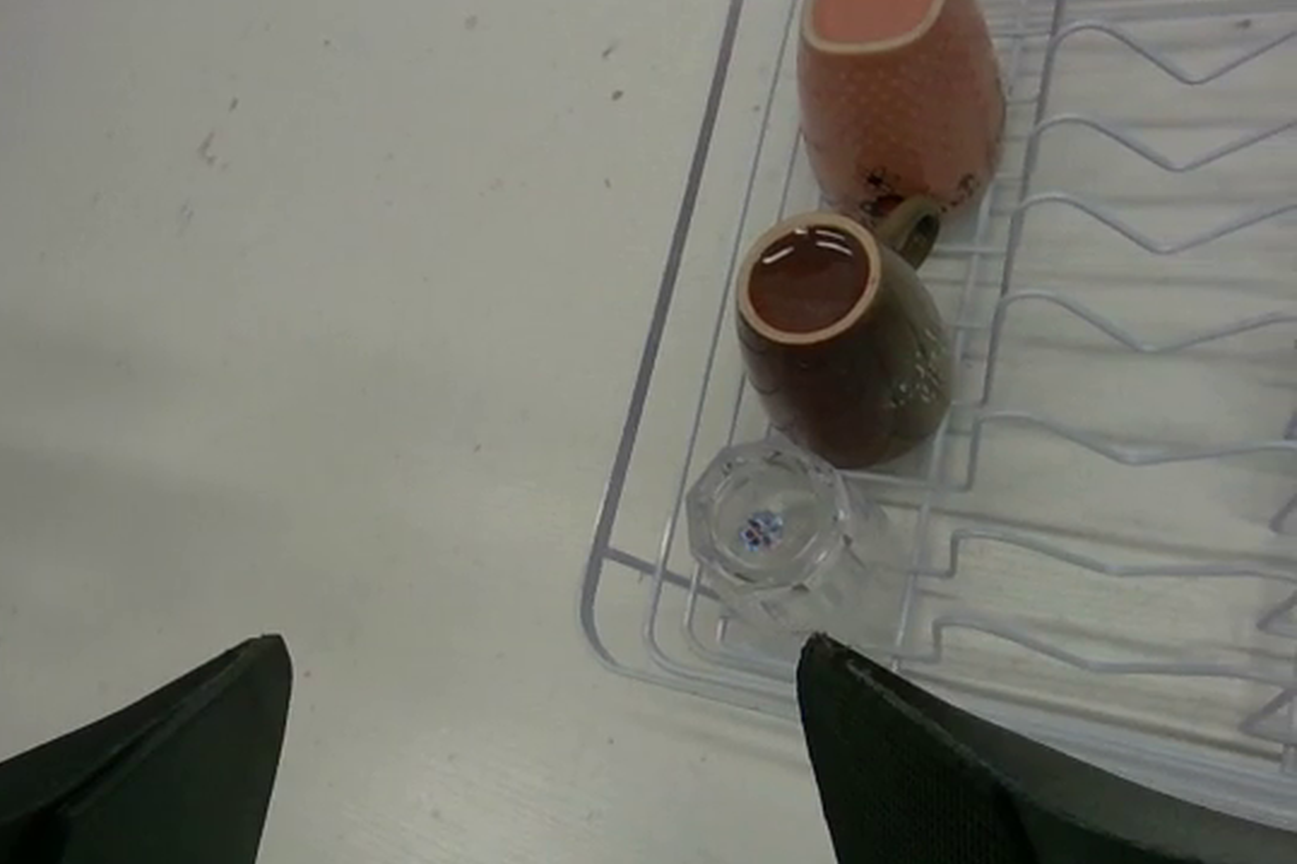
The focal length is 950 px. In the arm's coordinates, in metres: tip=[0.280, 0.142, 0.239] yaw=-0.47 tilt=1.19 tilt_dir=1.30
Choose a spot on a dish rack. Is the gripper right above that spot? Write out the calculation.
Dish rack: pixel (1096, 516)
Where the gripper would land: (810, 707)
Offset right in the picture ≈ 0.101 m
Offset up in the picture ≈ 0.061 m
Picture right, in the arm's axes = (cos(yaw), sin(yaw)) = (cos(-0.47), sin(-0.47)) = (0.892, -0.453)
Picture up, in the arm's axes = (-sin(yaw), cos(yaw)) = (0.453, 0.892)
Move = offset right × picture right + offset up × picture up = 0.101 × (0.892, -0.453) + 0.061 × (0.453, 0.892) = (0.118, 0.009) m
Goal = tip + move = (0.280, 0.142) + (0.118, 0.009) = (0.398, 0.151) m
Distance to move = √(0.118² + 0.009²) = 0.118 m
Lined up (within 0.02 m)? 0.118 ≥ 0.02, so no
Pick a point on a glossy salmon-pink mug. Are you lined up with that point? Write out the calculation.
Glossy salmon-pink mug: pixel (898, 61)
Where the gripper would land: (810, 707)
Offset right in the picture ≈ 0.058 m
Offset up in the picture ≈ 0.179 m
Picture right, in the arm's axes = (cos(yaw), sin(yaw)) = (cos(-0.47), sin(-0.47)) = (0.892, -0.453)
Picture up, in the arm's axes = (-sin(yaw), cos(yaw)) = (0.453, 0.892)
Move = offset right × picture right + offset up × picture up = 0.058 × (0.892, -0.453) + 0.179 × (0.453, 0.892) = (0.133, 0.133) m
Goal = tip + move = (0.280, 0.142) + (0.133, 0.133) = (0.413, 0.275) m
Distance to move = √(0.133² + 0.133²) = 0.188 m
Lined up (within 0.02 m)? 0.188 ≥ 0.02, so no
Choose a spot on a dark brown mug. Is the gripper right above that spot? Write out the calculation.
Dark brown mug: pixel (841, 326)
Where the gripper would land: (810, 707)
Offset right in the picture ≈ 0.035 m
Offset up in the picture ≈ 0.096 m
Picture right, in the arm's axes = (cos(yaw), sin(yaw)) = (cos(-0.47), sin(-0.47)) = (0.892, -0.453)
Picture up, in the arm's axes = (-sin(yaw), cos(yaw)) = (0.453, 0.892)
Move = offset right × picture right + offset up × picture up = 0.035 × (0.892, -0.453) + 0.096 × (0.453, 0.892) = (0.075, 0.070) m
Goal = tip + move = (0.280, 0.142) + (0.075, 0.070) = (0.355, 0.212) m
Distance to move = √(0.075² + 0.070²) = 0.103 m
Lined up (within 0.02 m)? 0.103 ≥ 0.02, so no
